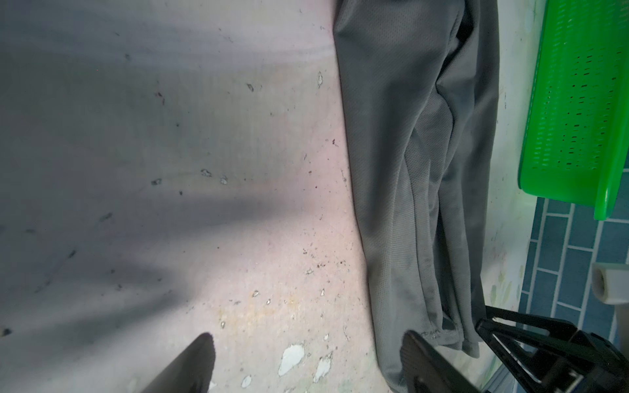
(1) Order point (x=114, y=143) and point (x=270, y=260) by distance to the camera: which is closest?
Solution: point (x=114, y=143)
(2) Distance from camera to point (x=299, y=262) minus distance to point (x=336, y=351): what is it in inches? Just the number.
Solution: -1.4
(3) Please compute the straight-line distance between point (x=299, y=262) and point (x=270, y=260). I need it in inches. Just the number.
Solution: 0.9
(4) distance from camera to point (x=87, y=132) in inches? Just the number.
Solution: 3.3
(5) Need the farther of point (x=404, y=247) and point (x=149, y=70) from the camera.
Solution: point (x=404, y=247)
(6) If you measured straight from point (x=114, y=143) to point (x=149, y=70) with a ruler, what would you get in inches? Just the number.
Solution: 1.3
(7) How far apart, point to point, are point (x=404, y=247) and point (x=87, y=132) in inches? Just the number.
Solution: 8.4
